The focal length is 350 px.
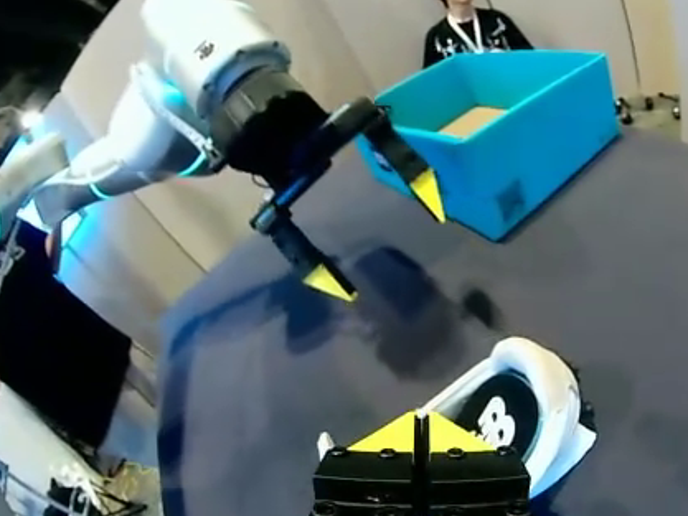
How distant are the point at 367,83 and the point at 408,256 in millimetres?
1559

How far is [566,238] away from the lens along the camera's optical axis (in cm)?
33.3

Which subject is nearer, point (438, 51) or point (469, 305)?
point (469, 305)

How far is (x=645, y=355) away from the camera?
0.199 m

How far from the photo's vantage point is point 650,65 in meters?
1.252

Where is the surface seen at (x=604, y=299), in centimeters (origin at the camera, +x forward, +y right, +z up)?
(25.8, 24.2, -3.6)

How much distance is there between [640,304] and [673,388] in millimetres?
91

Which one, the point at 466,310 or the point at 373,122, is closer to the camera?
the point at 373,122

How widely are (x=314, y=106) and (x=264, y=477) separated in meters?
0.379

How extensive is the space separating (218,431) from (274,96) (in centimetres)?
44.6

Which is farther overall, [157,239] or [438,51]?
[157,239]

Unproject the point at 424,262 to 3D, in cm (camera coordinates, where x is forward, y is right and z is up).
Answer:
(43.8, 10.3, -0.6)

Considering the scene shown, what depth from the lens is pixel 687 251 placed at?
0.224m

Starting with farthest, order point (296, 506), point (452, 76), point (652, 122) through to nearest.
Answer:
point (652, 122)
point (452, 76)
point (296, 506)

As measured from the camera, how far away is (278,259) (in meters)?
0.681

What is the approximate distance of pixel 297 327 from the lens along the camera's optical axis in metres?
0.495

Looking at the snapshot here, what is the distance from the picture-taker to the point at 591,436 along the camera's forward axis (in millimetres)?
182

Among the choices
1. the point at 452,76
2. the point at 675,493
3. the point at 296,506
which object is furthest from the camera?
the point at 452,76

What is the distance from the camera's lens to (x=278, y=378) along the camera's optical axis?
444 mm

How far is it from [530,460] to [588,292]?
0.662ft

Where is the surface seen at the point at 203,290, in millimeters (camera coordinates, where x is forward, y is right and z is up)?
(816, -353, -74)

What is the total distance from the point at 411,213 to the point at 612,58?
2.020 meters

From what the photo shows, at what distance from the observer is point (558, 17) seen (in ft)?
4.345
